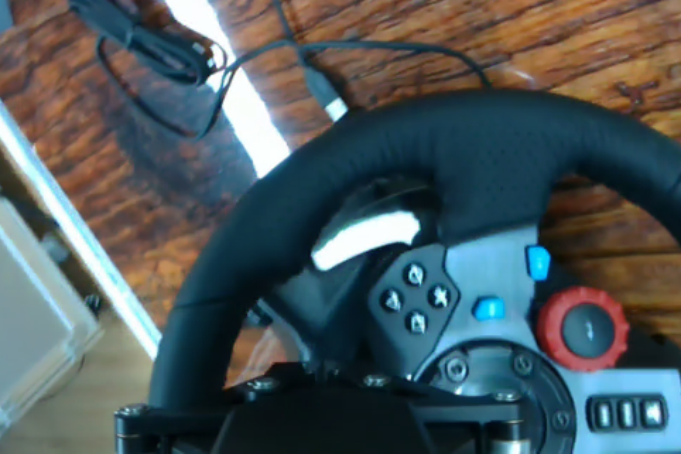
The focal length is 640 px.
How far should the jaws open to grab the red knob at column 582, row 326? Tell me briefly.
Somewhere near 3.6 centimetres.
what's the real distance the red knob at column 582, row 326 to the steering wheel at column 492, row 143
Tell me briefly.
Approximately 8.3 centimetres.
